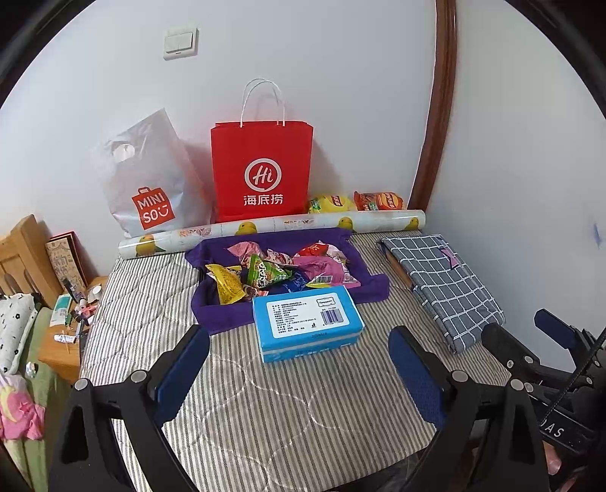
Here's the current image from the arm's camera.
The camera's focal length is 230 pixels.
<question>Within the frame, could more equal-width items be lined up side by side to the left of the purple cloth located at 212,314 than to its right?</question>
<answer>no</answer>
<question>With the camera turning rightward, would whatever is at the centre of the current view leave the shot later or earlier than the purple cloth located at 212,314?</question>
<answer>later</answer>
